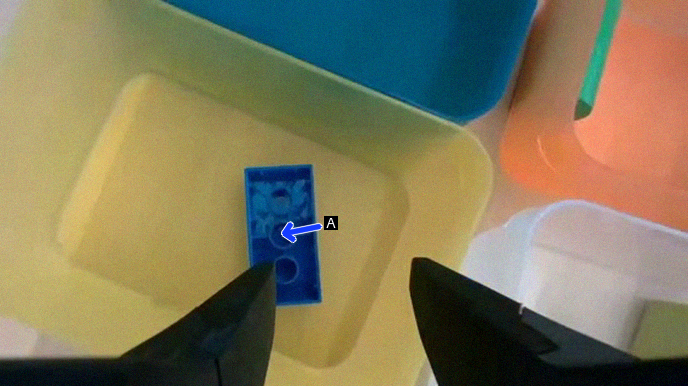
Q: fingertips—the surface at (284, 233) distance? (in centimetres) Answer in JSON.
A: {"estimate_cm": 7.8}
